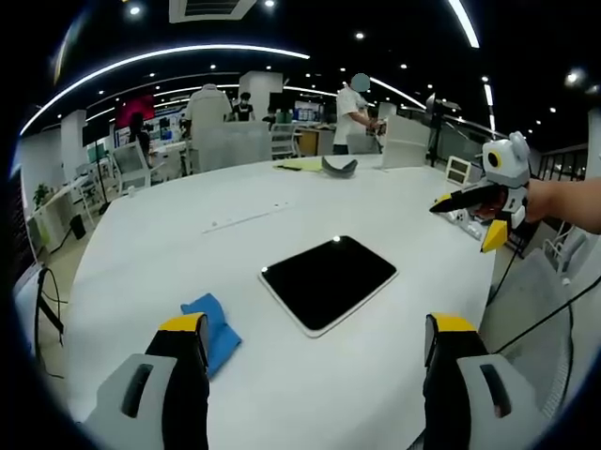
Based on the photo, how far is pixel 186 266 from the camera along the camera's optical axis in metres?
0.345

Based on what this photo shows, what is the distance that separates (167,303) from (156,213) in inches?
16.85

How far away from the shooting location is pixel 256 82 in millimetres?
4639

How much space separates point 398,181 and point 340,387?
98.5 cm

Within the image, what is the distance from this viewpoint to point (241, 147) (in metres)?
1.033

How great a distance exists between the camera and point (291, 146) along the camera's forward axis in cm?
325.7

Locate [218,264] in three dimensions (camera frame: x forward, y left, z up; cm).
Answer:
(36.3, 18.7, -7.1)

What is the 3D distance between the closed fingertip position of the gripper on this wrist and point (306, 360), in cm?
15.6

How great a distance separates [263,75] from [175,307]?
6.634 meters

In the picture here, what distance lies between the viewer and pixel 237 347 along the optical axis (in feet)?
0.740

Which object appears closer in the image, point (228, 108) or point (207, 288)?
point (207, 288)

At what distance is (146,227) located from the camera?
0.450 m

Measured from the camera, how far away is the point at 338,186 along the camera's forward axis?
793mm

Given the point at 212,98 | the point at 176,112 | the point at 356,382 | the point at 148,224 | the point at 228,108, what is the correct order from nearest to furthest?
the point at 356,382, the point at 148,224, the point at 212,98, the point at 228,108, the point at 176,112

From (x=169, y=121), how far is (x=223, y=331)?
7131 mm

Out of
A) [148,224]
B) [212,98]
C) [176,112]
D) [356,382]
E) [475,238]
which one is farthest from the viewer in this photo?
[176,112]

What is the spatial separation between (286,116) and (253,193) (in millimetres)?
3687

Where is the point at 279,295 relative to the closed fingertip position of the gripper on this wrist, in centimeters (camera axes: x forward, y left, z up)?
(18.5, 5.0, -5.8)

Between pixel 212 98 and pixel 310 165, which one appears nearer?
pixel 310 165

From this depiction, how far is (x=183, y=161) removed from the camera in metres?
2.136

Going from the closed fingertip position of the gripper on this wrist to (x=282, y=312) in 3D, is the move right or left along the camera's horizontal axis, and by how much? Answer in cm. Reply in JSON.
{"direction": "left", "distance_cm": 4.3}

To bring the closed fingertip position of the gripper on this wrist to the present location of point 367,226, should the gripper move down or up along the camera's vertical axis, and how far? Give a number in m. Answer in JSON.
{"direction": "up", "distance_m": 0.059}

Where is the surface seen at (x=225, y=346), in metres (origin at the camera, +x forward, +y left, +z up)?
(0.214, 0.115, -0.157)

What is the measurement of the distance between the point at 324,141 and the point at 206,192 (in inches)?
176.76

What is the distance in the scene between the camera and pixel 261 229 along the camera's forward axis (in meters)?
0.484

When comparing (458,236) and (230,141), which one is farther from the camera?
(230,141)

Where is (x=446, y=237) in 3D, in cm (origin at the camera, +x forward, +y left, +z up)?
(50.3, -41.0, -2.4)
